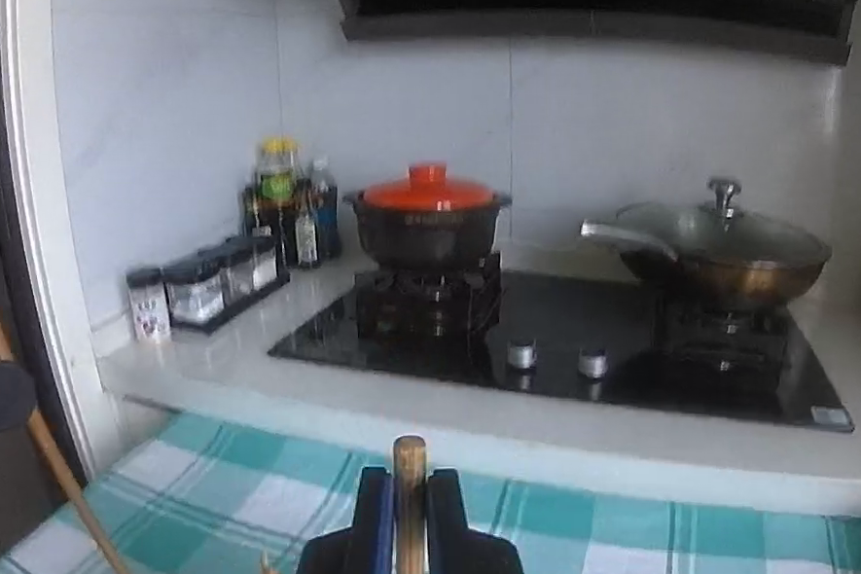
Which way should the camera pan to push the lidded wok further from the centre of the view, left or right?
left
Would the lidded wok have to move rightward in the picture to reach its centre?
no
